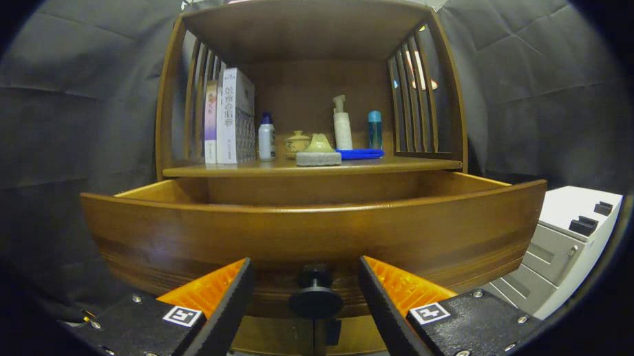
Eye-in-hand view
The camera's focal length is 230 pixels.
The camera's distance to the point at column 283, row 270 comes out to sixteen centimetres.
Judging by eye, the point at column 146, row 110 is seventy-seven centimetres from the camera.
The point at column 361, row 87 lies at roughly sixty-six centimetres from the camera.
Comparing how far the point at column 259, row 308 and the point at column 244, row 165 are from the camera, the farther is the point at column 244, row 165.
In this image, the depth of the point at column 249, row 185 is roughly forty-seven centimetres.
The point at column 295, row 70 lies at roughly sixty-four centimetres from the camera.
